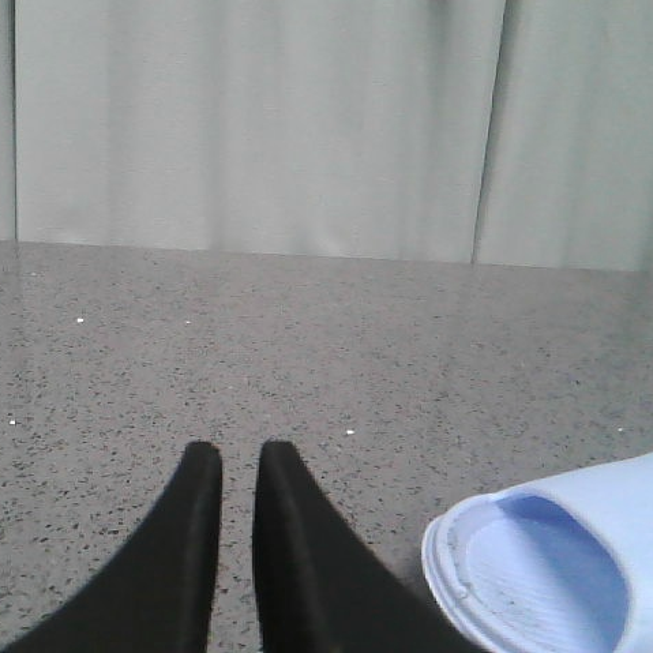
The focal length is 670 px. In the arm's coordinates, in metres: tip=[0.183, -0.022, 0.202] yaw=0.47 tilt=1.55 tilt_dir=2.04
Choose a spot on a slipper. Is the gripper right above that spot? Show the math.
Slipper: pixel (567, 566)
Spot straight below the gripper: below the image
Gap right in the image ~ 0.118 m
Gap up in the image ~ 0.082 m
Image right, in the arm's axes = (cos(yaw), sin(yaw)) = (cos(0.47), sin(0.47)) = (0.892, 0.453)
Image up, in the arm's axes = (-sin(yaw), cos(yaw)) = (-0.453, 0.892)
Move = gap right * image right + gap up * image up = 0.118 * (0.892, 0.453) + 0.082 * (-0.453, 0.892) = (0.068, 0.127) m
Target = tip + move = (0.183, -0.022) + (0.068, 0.127) = (0.251, 0.105) m
Distance to move = sqrt(0.068**2 + 0.127**2) = 0.144 m
Lined up (within 0.02 m)? 0.144 >= 0.02, so no
